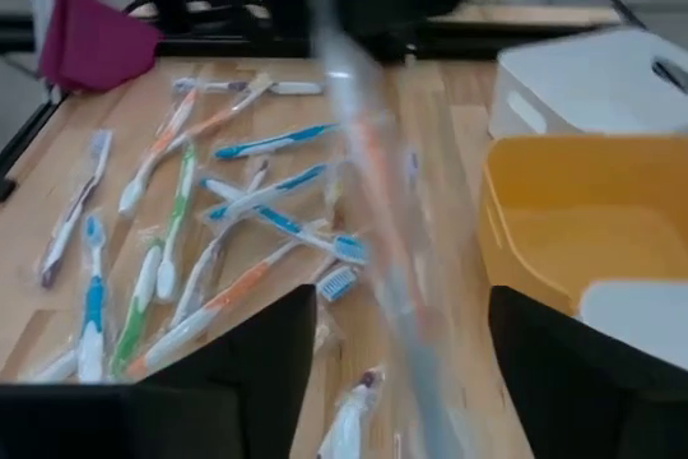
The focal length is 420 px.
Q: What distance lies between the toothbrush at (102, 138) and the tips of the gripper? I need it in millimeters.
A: 438
